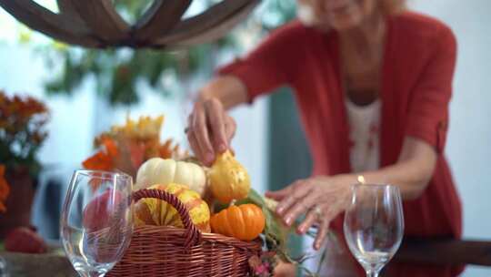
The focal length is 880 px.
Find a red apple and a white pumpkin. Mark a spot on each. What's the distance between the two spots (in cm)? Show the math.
Red apple: pixel (25, 241), depth ~ 148.3 cm
White pumpkin: pixel (171, 174), depth ~ 133.6 cm
Gap across the image ~ 28.5 cm
Depth gap = 148.3 - 133.6 = 14.7 cm
Straight-line distance = sqrt(gap across the image**2 + depth gap**2) = sqrt(28.5**2 + 14.7**2) = 32.1 cm
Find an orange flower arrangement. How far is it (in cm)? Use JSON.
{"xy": [132, 146], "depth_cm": 157.7}
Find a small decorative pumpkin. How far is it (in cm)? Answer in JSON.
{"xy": [170, 212], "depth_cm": 124.8}
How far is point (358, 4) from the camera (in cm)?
184.1
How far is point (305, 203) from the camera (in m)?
1.438
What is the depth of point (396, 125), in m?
1.886
